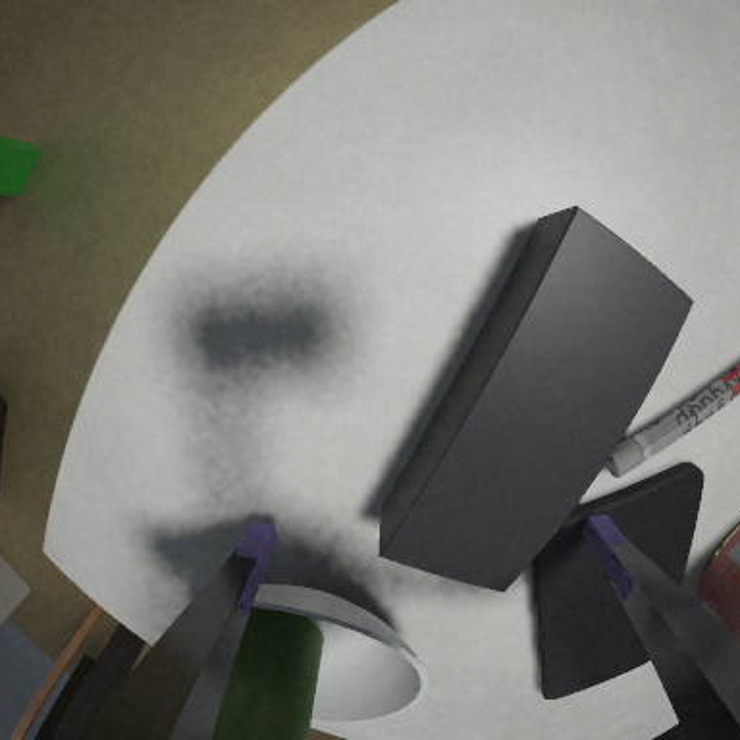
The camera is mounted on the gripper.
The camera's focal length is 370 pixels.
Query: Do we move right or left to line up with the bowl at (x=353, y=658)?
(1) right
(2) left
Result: 2
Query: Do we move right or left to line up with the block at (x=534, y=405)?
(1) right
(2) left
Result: 1
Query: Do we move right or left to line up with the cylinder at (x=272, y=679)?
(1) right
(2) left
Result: 2
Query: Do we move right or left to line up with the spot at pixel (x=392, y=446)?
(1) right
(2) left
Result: 2
